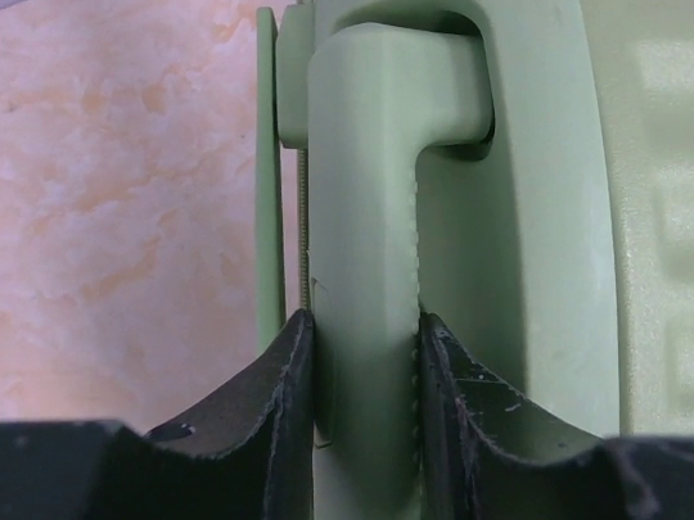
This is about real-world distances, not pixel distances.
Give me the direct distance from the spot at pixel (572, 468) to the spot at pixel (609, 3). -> 0.137 meters
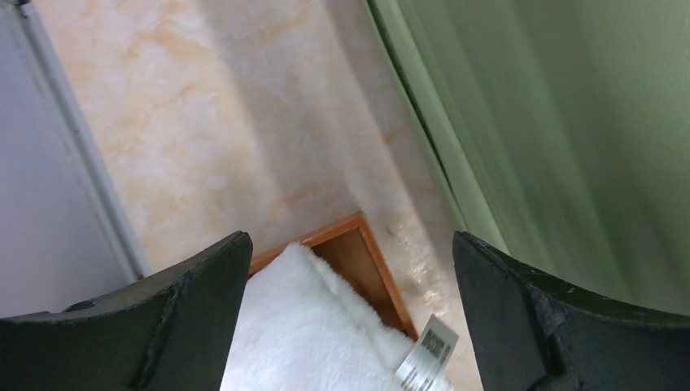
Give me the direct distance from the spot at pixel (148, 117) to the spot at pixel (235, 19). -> 0.115 meters
